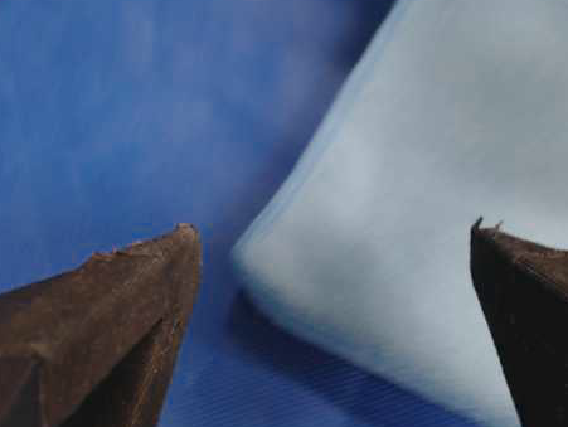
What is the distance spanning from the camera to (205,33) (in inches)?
10.26

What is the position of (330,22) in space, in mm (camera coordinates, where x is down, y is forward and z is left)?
(-62, 261, -15)

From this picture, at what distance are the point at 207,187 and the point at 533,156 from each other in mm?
94

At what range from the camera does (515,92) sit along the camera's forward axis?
241mm

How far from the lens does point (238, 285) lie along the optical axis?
21.8 cm

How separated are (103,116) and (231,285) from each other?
0.229 ft

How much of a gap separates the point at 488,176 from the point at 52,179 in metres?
0.126

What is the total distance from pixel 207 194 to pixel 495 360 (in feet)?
0.302

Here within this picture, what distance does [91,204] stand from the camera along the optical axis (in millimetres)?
231

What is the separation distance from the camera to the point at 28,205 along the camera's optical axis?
23.2 cm

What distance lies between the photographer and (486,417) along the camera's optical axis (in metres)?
0.195

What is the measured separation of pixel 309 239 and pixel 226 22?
88mm

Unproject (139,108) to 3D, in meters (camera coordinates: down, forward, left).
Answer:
(-0.032, 0.247, 0.044)

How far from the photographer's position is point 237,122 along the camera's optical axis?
0.243 m

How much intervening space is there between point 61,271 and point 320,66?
0.100 meters

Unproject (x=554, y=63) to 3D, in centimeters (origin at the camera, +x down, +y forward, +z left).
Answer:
(-4.6, 24.6, -8.4)

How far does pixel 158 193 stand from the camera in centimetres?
23.3

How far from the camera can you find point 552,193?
223 mm
